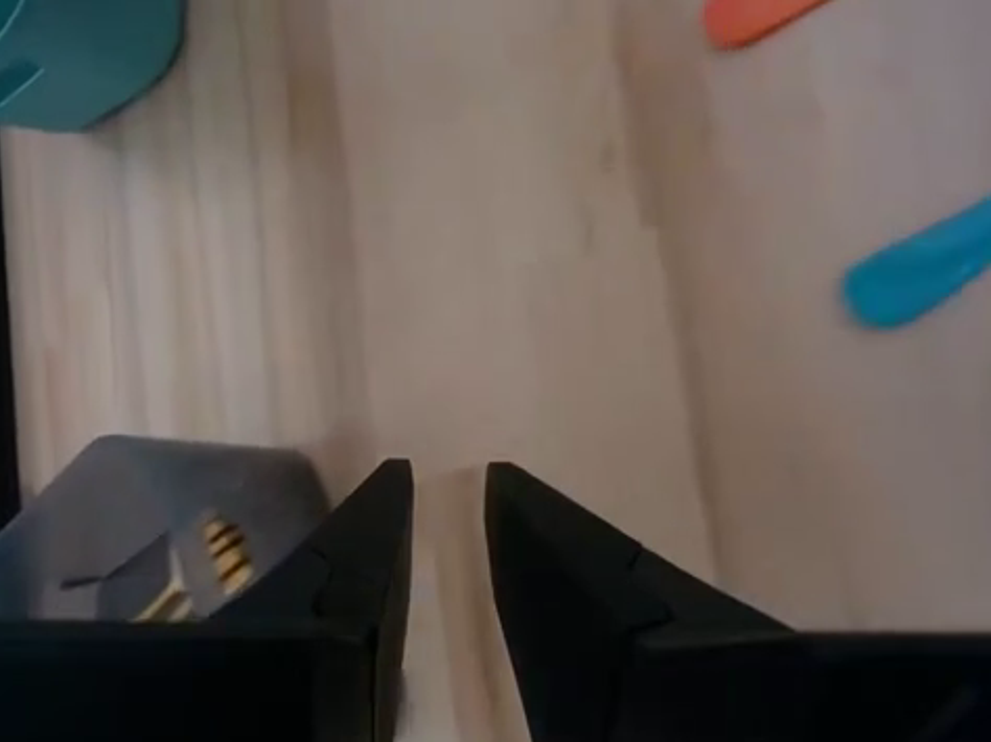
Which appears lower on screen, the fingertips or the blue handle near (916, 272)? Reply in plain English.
In the image, the fingertips appear lower than the blue handle near (916, 272).
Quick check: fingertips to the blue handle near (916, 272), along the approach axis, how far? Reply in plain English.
In the pointing direction, the distance still to close between the jaws and the blue handle near (916, 272) is 2.6 inches.
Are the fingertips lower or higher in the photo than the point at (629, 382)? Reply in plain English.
The fingertips are lower in the photo.
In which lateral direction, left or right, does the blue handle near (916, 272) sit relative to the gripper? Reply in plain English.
To grasp the blue handle near (916, 272), the jaws have to slide right.
